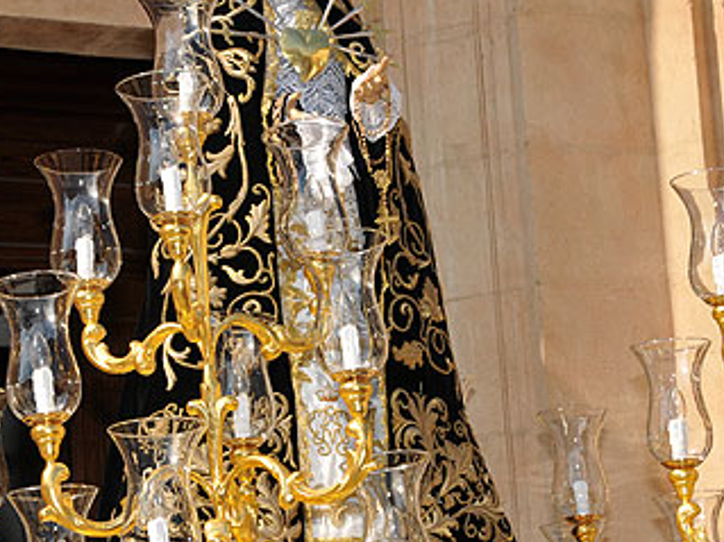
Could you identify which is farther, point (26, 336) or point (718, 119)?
point (718, 119)

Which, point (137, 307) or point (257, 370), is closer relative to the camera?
point (257, 370)

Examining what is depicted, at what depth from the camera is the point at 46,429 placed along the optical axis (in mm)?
3686

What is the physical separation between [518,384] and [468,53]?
1.08 meters

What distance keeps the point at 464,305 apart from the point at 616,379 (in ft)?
1.71

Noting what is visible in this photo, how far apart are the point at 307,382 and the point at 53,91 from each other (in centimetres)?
246

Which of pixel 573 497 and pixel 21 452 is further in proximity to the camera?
pixel 21 452

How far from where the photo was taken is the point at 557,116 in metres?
7.60

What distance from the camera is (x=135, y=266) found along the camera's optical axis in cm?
778

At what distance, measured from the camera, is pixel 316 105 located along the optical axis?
5.86 m

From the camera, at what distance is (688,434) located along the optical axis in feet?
14.2

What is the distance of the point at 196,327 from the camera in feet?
11.9

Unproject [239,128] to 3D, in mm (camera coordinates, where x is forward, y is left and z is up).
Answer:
(5840, 297, 346)

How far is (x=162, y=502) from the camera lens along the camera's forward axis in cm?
363

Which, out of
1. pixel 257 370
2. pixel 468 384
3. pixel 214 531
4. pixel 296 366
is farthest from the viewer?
pixel 468 384

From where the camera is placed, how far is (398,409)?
5834mm

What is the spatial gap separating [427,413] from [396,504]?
219 cm

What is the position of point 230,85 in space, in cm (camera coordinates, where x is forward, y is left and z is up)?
(594, 32, 46)

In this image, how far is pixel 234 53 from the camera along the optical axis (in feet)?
19.5

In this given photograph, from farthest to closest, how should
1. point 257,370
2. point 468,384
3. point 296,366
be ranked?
point 468,384 → point 296,366 → point 257,370

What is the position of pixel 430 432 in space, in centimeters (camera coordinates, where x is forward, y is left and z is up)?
(586, -16, -39)

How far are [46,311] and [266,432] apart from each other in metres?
0.53

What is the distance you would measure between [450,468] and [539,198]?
1.84 metres
